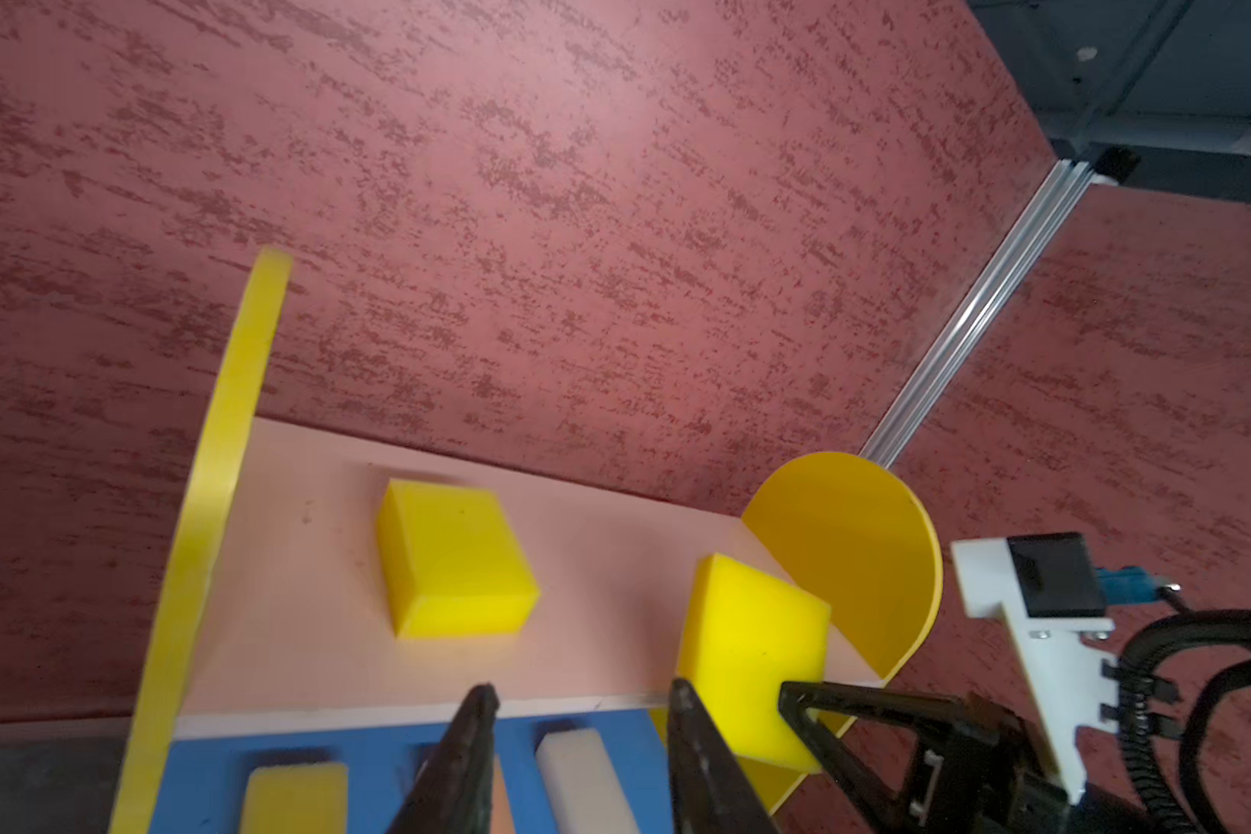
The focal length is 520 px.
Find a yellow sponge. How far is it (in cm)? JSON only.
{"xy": [457, 572], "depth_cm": 26.4}
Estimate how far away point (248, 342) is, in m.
0.179
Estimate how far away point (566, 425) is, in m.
0.563
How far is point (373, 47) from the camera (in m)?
0.351
